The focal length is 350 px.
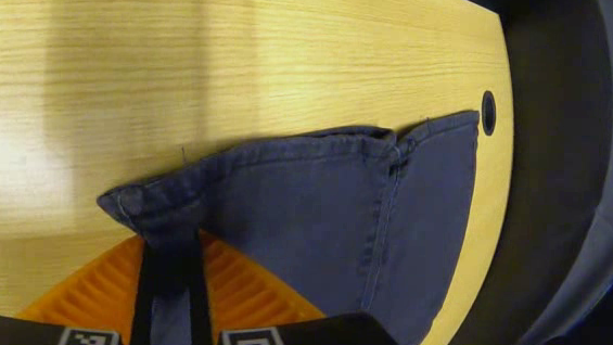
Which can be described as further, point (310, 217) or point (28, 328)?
point (310, 217)

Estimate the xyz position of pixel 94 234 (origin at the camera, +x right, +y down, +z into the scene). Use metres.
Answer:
(-0.093, 0.038, 0.138)

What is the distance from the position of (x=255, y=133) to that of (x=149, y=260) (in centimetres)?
9.3

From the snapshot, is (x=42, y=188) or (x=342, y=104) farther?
(x=342, y=104)

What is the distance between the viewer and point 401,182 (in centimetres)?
26.5

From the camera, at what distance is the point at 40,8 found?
0.100 meters

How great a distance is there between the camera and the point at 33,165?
0.114m

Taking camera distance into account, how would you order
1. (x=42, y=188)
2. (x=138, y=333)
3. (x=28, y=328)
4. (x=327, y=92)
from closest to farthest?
(x=28, y=328) < (x=138, y=333) < (x=42, y=188) < (x=327, y=92)

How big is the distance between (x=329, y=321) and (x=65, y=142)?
0.423 ft

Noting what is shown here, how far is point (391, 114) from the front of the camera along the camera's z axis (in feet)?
0.844

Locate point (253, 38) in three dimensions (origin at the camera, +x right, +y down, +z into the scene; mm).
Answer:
(-26, -81, 172)

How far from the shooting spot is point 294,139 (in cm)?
19.2

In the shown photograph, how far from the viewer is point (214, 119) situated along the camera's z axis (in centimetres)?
16.6

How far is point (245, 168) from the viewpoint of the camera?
0.565 feet

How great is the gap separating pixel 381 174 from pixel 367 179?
15mm

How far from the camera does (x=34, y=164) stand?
11.4cm

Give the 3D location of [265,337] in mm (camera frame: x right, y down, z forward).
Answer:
(-6, 47, 78)

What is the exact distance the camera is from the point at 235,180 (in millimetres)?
169

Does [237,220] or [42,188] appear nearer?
[42,188]

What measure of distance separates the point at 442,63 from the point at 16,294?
37.5 centimetres

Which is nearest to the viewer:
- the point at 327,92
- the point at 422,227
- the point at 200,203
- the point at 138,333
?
the point at 138,333

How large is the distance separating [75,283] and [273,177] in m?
0.115

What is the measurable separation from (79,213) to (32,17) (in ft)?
0.343
